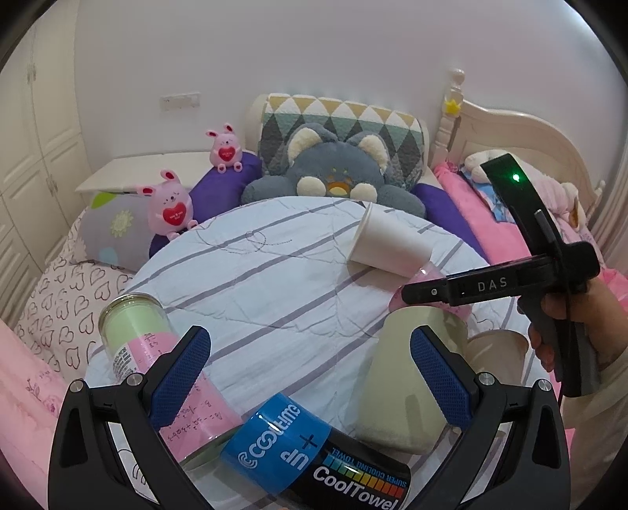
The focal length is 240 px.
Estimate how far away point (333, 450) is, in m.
0.101
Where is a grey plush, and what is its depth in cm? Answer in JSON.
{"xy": [332, 160], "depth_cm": 75.9}
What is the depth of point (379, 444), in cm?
11.7
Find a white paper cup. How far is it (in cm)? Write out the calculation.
Position in the image: (384, 243)
Endpoints: (383, 270), (401, 222)
Size in pixels = sqrt((401 - 383)**2 + (270 - 222)**2) = 51 px
Physical size ~ 5.7 cm
Depth = focal length * physical size / size in pixels = 240 * 5.7 / 51 = 26.8 cm
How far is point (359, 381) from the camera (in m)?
0.186
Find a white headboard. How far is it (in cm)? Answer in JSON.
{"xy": [470, 128], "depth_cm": 83.3}
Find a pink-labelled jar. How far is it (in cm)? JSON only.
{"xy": [134, 325], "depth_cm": 13.4}
